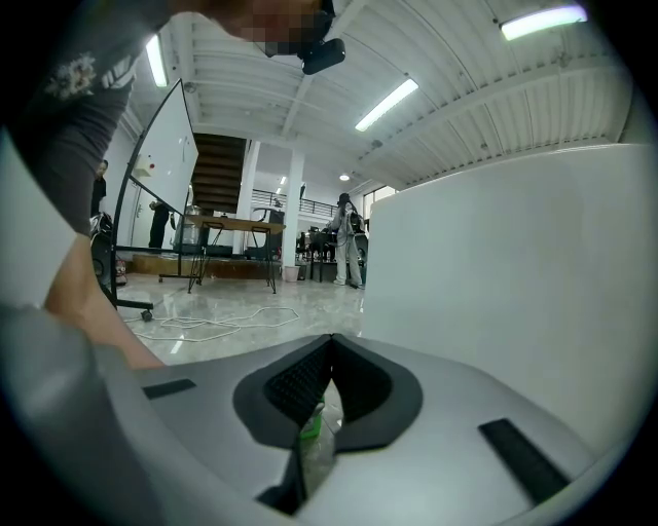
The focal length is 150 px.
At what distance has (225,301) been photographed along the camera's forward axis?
45.26 inches

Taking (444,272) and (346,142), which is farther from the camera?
(346,142)

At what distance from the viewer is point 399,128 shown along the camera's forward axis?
7.376ft

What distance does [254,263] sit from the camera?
2.42m

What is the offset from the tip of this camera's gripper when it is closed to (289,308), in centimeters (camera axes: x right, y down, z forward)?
(-31.6, 34.1, 106.2)

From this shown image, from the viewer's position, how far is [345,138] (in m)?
2.72

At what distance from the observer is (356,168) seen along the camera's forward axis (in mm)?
3527

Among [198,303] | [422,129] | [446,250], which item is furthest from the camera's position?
[422,129]

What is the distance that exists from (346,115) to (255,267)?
3.06 meters

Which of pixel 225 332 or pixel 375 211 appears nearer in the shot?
pixel 375 211

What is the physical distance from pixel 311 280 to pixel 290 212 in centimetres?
129.9

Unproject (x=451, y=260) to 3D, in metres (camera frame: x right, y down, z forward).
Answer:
(0.198, 0.003, 0.218)

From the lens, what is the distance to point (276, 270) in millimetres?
2636

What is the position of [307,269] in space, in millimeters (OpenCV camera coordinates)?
(-455, 222, 3090)

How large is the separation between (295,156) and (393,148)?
6.434ft

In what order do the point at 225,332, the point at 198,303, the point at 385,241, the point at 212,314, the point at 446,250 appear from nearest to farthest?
the point at 446,250
the point at 385,241
the point at 225,332
the point at 212,314
the point at 198,303

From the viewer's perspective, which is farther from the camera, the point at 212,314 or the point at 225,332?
the point at 212,314

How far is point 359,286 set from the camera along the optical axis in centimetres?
247.0

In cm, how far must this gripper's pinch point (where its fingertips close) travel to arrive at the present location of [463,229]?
25.7

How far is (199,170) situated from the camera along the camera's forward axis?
2696 millimetres

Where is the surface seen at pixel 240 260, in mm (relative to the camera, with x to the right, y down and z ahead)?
(-1517, 30, 2396)

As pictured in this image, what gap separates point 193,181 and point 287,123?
8.874ft

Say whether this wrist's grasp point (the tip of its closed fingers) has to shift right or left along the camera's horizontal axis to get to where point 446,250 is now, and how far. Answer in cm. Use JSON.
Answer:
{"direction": "right", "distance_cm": 20.2}

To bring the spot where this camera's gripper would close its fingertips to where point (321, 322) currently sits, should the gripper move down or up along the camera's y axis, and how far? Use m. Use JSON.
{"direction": "down", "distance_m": 0.354}

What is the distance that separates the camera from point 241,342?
605 millimetres

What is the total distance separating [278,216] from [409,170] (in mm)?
3504

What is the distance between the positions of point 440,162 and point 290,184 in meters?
3.50
